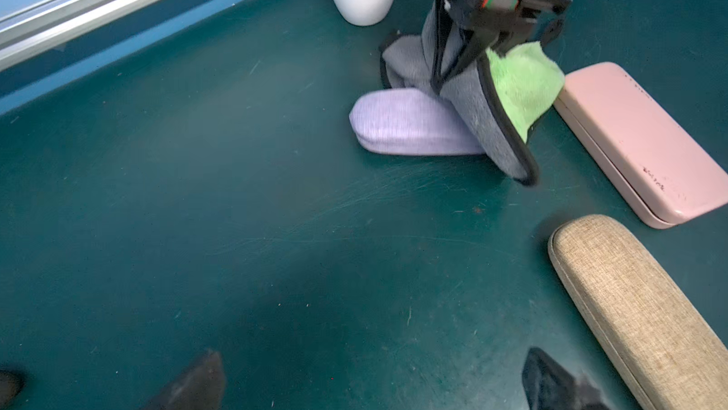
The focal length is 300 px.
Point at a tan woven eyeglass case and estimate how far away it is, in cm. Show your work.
Pixel: (692, 388)
Opposite edges: (614, 365), (695, 308)
Size in pixels = √((695 - 614)² + (365 - 308)²) = 99 px
Physical size ≈ 6.5 cm
Distance = focal length · physical size / size in pixels = 300 · 6.5 / 99 = 19.7 cm
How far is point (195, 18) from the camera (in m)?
0.408
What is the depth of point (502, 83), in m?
0.241
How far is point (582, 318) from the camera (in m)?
0.235
